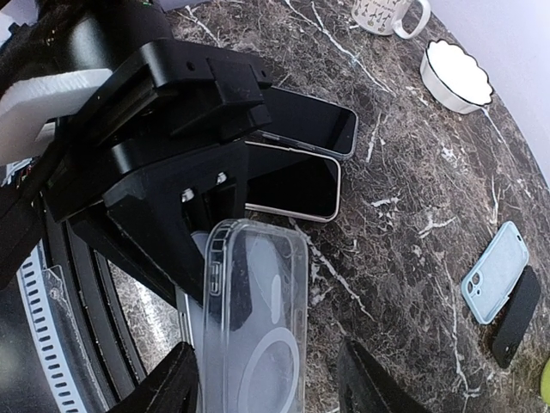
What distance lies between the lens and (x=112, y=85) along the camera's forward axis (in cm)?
6.6

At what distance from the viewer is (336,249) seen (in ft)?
1.009

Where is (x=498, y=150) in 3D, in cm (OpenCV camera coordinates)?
(38.8, -9.5, 38.2)

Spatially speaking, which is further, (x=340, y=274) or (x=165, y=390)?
(x=340, y=274)

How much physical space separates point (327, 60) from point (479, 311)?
40.5 centimetres

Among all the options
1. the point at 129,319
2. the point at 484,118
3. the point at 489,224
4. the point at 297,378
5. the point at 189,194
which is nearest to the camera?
the point at 189,194

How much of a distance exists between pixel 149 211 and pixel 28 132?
0.045m

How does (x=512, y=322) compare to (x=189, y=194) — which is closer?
(x=189, y=194)

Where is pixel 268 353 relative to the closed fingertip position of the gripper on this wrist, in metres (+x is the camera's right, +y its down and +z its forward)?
(0.000, 0.012, 0.025)

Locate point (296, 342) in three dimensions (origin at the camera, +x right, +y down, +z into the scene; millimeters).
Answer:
(15, 68, 138)

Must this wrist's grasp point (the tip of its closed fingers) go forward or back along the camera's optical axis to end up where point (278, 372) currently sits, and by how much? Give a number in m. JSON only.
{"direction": "forward", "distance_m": 0.030}

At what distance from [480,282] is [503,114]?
336 mm

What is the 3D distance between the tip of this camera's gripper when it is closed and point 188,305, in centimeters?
3.6

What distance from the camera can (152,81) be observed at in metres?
0.063

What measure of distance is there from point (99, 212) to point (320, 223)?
0.819 feet

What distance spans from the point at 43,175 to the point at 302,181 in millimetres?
266

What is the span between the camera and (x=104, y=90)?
6.8 cm

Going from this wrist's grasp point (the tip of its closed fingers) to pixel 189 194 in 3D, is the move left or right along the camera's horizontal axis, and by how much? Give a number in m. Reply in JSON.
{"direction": "left", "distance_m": 0.025}

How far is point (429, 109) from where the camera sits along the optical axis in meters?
0.384

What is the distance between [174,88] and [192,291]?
7.0 centimetres

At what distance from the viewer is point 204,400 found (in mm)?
98

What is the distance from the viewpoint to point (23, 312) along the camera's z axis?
0.245 metres

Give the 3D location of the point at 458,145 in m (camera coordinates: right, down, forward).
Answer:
(0.287, -0.092, 0.371)

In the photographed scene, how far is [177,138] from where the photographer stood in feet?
0.292

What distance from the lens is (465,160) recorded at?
0.365m

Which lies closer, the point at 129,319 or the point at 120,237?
the point at 120,237

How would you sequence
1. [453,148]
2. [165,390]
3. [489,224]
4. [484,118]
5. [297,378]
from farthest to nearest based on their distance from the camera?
[484,118] → [453,148] → [489,224] → [297,378] → [165,390]
